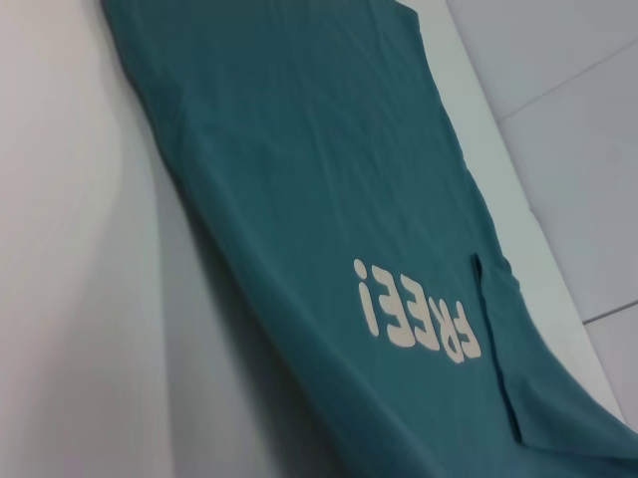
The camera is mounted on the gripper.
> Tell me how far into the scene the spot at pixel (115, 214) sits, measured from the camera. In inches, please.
9.1 inches
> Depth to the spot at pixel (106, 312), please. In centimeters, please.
20.8 centimeters
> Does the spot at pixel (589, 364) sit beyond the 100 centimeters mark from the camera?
No
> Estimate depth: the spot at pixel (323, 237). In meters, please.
0.354 meters
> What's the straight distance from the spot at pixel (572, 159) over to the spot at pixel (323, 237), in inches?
30.1 inches
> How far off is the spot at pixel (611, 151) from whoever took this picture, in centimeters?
95.2 centimeters
